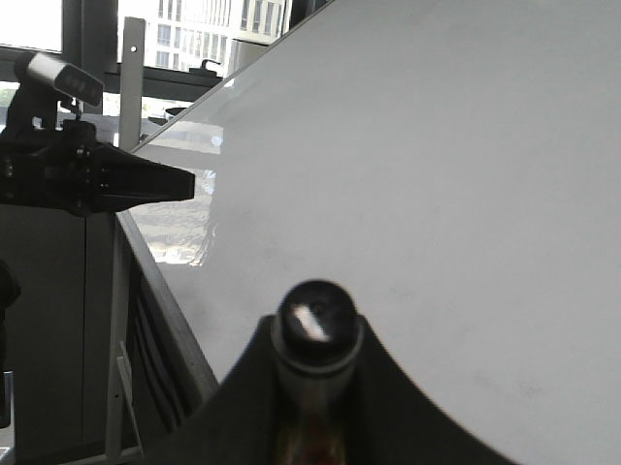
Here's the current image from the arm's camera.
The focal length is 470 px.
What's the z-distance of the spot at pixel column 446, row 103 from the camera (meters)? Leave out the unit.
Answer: 0.506
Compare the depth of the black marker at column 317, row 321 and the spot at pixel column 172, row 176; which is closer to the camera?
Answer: black marker at column 317, row 321
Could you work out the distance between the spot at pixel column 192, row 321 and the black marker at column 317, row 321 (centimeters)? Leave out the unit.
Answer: 42.6
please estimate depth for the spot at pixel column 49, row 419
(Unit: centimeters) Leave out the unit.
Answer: 105.8
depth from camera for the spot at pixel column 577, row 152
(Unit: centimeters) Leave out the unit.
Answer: 38.8
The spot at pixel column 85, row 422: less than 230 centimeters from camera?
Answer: yes
